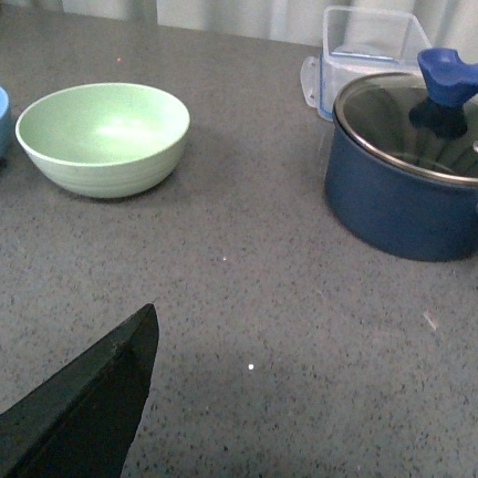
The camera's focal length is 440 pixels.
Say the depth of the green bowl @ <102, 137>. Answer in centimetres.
41.6 centimetres
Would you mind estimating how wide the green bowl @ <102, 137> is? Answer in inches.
4.8 inches
